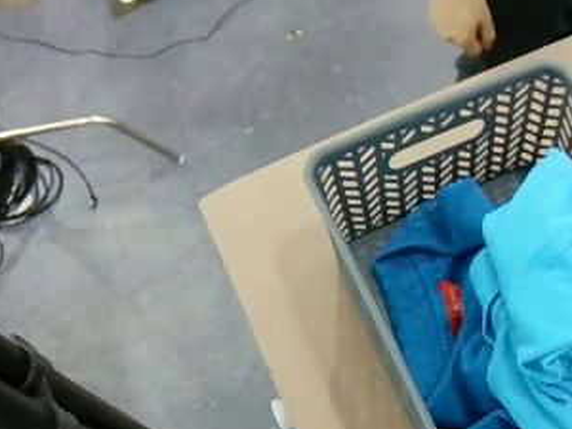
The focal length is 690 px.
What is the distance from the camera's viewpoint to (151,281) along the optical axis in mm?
1615

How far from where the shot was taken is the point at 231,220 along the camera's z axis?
62.5 cm

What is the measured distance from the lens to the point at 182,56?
6.445ft

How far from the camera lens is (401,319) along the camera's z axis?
53.7cm

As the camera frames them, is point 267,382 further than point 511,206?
Yes

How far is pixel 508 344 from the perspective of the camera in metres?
0.43

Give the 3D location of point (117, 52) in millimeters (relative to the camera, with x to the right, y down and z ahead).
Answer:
(-500, -500, 2025)

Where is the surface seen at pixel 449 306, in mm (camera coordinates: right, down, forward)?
(128, 69, 529)

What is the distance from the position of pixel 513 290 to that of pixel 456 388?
0.10m

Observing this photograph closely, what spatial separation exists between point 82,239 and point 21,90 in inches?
24.61

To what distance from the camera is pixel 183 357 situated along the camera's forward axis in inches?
59.45

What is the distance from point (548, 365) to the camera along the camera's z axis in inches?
15.82

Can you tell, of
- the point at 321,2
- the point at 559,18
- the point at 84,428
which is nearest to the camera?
the point at 84,428

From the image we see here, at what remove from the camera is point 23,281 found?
168.2cm

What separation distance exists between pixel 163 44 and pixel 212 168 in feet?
1.64

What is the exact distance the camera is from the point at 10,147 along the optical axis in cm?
181.1

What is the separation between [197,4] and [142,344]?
42.76 inches

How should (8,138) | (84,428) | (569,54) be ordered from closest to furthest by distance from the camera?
(84,428) < (569,54) < (8,138)

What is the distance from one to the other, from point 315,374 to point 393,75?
1381 millimetres

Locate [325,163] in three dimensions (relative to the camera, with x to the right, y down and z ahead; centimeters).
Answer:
(2.8, -3.7, 49.7)

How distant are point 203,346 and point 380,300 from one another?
101.3 centimetres

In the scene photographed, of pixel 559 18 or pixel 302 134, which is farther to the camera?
pixel 302 134

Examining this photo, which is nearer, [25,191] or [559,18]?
[559,18]
